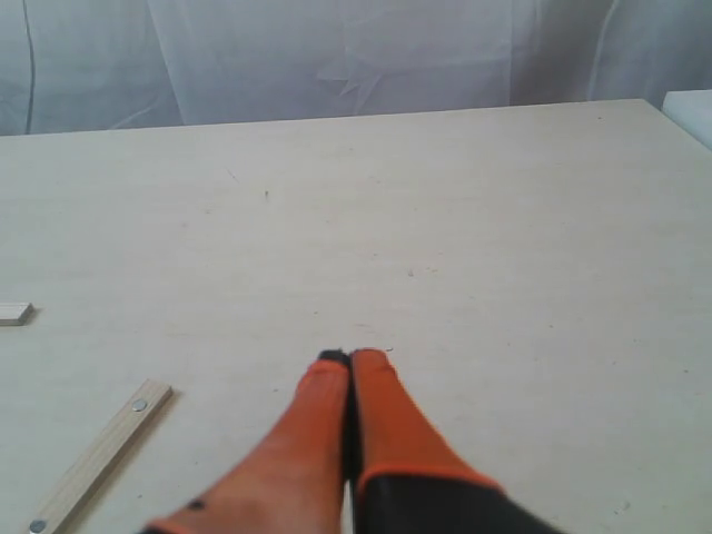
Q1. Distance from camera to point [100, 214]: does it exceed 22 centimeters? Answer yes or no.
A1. Yes

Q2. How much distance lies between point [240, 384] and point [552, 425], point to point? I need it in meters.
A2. 0.184 meters

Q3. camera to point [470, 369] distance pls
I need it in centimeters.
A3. 34.0 centimeters

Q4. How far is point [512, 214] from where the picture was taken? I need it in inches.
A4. 18.8 inches

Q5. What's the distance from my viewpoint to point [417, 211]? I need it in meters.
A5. 0.489 meters

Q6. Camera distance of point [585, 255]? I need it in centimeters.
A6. 42.5 centimeters

